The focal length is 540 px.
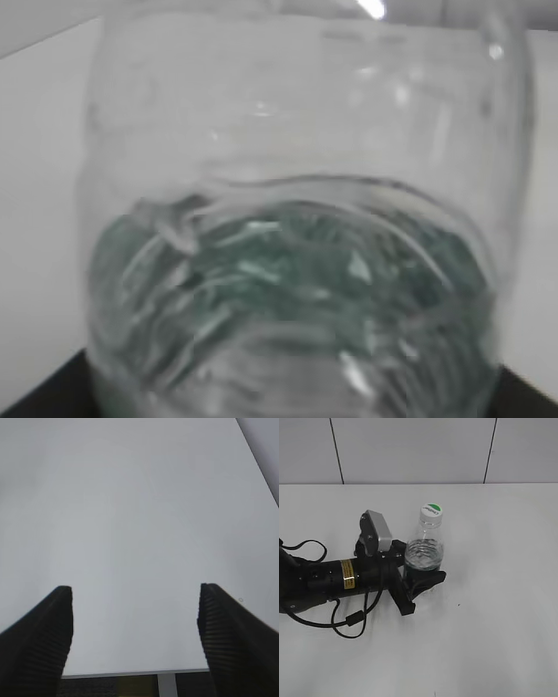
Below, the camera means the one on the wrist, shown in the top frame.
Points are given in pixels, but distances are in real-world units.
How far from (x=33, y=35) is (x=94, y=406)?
52.6 cm

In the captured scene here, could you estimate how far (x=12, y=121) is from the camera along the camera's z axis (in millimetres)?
359

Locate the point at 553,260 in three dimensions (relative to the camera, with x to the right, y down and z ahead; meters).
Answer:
(0.130, 0.024, 0.264)

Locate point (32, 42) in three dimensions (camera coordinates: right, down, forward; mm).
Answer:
(-240, -162, 520)

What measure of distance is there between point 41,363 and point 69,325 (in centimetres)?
1.9

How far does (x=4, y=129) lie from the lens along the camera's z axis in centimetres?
35.0

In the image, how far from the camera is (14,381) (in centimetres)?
17.9

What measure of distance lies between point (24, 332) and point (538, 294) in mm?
209

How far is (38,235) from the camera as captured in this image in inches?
9.85

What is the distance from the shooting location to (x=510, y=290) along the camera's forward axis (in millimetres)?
244

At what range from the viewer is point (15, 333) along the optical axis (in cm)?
19.7

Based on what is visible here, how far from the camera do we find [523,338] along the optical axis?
0.223m

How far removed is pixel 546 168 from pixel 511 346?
0.530 feet

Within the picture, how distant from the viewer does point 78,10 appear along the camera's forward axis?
0.570 metres

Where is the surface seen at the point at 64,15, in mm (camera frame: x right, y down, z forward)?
(-223, -201, 554)

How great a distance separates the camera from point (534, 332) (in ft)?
0.740
